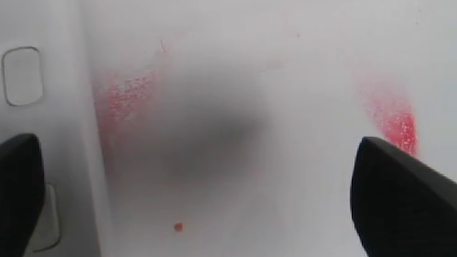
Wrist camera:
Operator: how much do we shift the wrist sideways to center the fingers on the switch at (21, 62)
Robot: 5.4 centimeters left
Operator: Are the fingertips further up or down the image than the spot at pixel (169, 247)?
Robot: up
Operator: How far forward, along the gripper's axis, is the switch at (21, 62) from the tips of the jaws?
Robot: 3.2 centimeters
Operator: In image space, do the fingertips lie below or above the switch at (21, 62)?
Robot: below
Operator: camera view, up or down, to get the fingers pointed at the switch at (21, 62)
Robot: up
